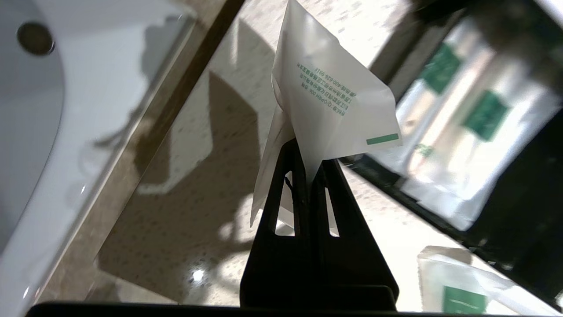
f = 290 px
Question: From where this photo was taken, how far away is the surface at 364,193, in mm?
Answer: 228

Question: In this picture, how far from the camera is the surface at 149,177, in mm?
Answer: 204

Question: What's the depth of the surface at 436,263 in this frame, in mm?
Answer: 251

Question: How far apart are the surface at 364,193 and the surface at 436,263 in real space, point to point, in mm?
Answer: 99

